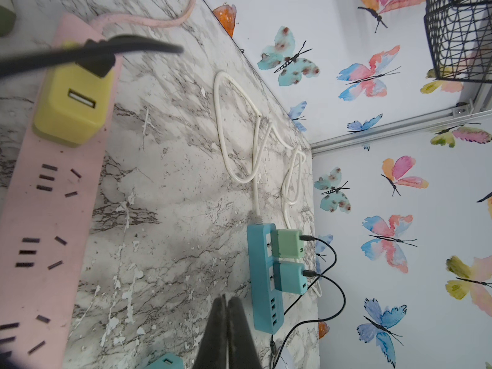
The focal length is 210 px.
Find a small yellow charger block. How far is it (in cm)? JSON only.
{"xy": [73, 106], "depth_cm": 10.7}
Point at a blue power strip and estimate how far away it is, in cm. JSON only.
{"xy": [267, 297], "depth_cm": 32.7}
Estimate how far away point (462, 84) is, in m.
0.480
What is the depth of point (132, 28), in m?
0.218
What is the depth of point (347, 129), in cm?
66.4
